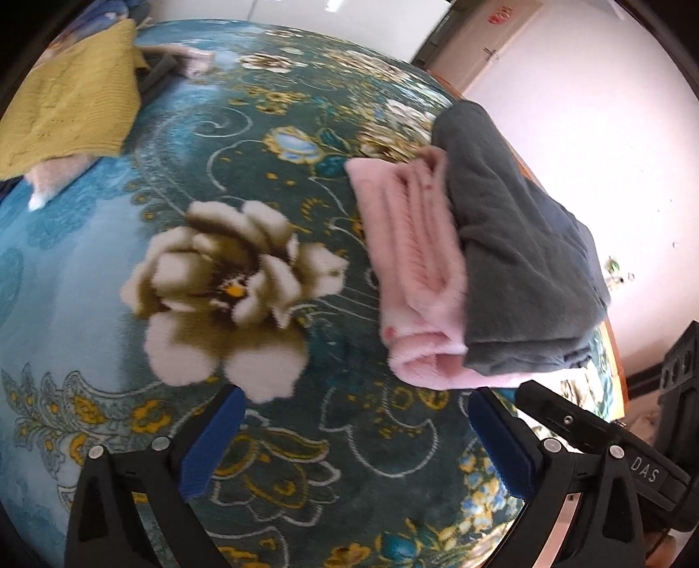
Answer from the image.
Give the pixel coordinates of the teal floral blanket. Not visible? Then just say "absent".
(243, 144)
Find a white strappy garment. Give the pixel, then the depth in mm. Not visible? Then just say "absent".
absent
